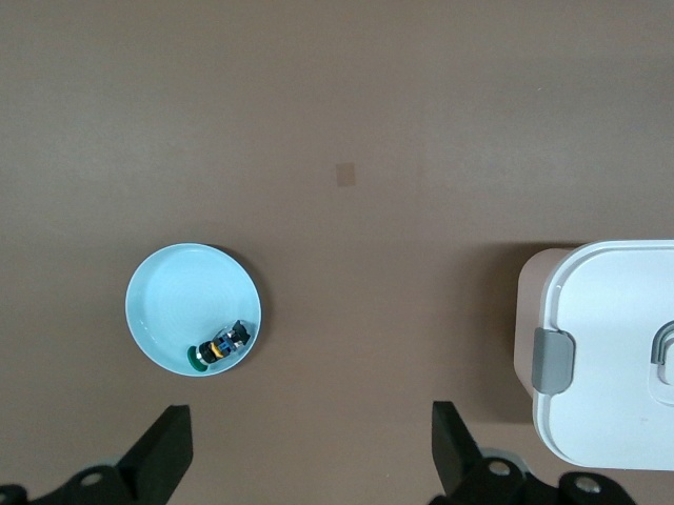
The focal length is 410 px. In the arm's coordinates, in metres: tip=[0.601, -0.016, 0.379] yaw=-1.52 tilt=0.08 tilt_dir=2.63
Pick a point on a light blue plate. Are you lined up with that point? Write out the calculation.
Light blue plate: pixel (187, 291)
Going straight down, the gripper lands at: (345, 258)
Offset right in the image ≈ -0.217 m
Offset up in the image ≈ -0.043 m
Image right, in the arm's axes = (cos(yaw), sin(yaw)) = (cos(-1.52), sin(-1.52)) = (0.051, -0.999)
Image up, in the arm's axes = (-sin(yaw), cos(yaw)) = (0.999, 0.051)
Move = offset right × image right + offset up × image up = -0.217 × (0.051, -0.999) + (-0.043) × (0.999, 0.051) = (-0.054, 0.215) m
Goal = tip + move = (0.601, -0.016) + (-0.054, 0.215) = (0.547, 0.199) m
Distance to move = √((-0.054)² + 0.215²) = 0.222 m
Lined up (within 0.02 m)? 0.222 ≥ 0.02, so no
